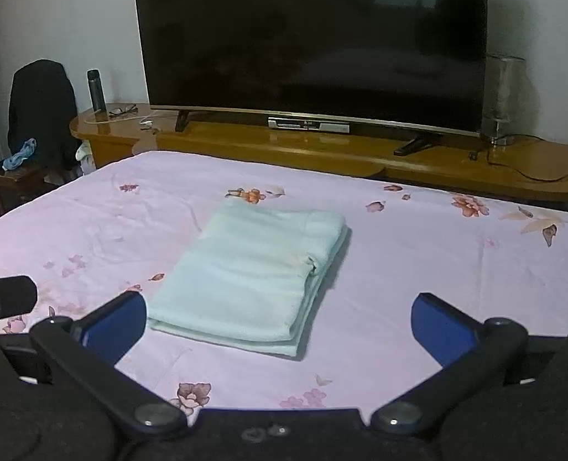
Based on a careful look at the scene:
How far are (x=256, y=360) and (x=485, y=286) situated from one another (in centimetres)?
30.8

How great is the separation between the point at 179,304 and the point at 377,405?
0.249m

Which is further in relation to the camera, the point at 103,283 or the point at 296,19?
the point at 296,19

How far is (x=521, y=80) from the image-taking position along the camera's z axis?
3.638 ft

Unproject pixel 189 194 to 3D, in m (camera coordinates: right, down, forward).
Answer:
(-0.177, -0.065, 0.761)

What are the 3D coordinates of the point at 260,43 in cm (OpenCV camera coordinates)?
(-7.5, -57.5, 119.3)

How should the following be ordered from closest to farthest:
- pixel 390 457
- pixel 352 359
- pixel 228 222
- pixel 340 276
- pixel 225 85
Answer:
pixel 390 457 → pixel 352 359 → pixel 340 276 → pixel 228 222 → pixel 225 85

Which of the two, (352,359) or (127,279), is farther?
(127,279)

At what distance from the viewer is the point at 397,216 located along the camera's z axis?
661 mm

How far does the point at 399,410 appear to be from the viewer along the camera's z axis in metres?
0.060

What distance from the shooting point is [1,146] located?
2619mm

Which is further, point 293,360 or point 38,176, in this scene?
point 38,176

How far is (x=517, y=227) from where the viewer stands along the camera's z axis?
60.5 centimetres

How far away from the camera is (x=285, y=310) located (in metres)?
0.448

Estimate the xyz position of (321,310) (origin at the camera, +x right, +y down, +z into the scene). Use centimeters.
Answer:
(4.4, 9.6, 48.6)

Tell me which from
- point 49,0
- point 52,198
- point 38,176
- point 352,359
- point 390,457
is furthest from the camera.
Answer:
point 38,176

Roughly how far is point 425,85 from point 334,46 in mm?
283

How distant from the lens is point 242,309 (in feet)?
1.504

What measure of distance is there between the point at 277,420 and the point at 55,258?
2.103 ft

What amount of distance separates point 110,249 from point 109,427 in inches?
24.06

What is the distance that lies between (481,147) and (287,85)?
623 millimetres

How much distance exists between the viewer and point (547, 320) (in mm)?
428

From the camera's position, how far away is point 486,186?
94.9 cm
